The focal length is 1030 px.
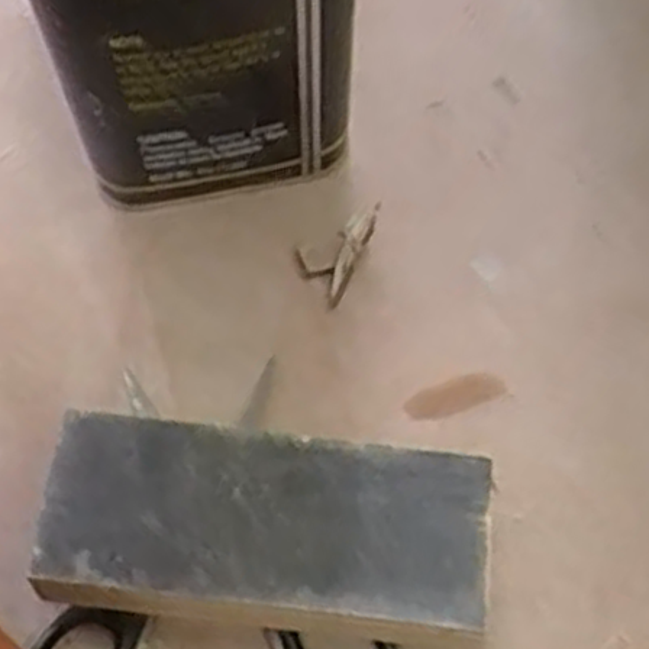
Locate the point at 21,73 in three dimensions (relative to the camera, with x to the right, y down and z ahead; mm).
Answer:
(-107, -88, 374)

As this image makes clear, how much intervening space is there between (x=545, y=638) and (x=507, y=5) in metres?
0.23

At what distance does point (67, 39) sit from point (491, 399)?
0.16 meters

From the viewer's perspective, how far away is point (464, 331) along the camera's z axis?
1.107 feet

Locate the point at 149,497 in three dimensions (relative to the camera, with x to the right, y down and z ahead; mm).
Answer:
(-49, 48, 283)

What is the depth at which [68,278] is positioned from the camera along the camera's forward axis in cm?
34.4

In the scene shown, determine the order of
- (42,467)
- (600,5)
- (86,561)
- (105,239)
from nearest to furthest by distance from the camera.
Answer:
(86,561) < (42,467) < (105,239) < (600,5)

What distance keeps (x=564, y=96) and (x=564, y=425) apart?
0.424ft

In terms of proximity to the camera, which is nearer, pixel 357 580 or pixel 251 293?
pixel 357 580

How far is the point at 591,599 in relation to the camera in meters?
0.30

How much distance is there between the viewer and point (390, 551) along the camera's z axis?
0.913ft

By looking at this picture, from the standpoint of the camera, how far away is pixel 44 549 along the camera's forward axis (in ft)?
0.90

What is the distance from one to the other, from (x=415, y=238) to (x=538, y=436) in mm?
80

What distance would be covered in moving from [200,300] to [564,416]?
122 millimetres

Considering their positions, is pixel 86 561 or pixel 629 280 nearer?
pixel 86 561

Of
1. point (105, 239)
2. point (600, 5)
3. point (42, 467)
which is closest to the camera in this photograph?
point (42, 467)

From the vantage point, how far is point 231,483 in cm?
28.8

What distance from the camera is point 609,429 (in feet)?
1.05

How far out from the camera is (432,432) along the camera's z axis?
1.060 ft

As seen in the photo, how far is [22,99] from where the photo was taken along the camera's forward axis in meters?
0.37

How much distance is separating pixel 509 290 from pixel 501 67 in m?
0.09

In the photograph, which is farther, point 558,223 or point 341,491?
point 558,223

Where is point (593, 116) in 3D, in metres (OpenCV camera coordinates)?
(0.096, -0.074, 0.379)
